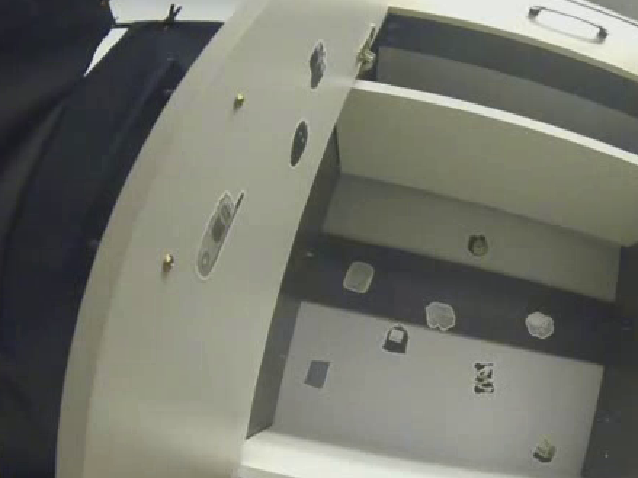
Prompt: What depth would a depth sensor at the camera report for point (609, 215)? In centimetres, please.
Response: 57.7 cm, roughly.

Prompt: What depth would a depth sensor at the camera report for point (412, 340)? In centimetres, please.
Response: 64.4 cm, roughly.

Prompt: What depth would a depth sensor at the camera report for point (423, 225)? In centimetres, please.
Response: 70.1 cm, roughly.

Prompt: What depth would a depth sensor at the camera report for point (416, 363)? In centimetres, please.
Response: 63.3 cm, roughly.

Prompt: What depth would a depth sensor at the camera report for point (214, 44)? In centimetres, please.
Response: 21.2 cm, roughly.

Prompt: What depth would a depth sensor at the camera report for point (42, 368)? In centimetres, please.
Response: 78.9 cm, roughly.

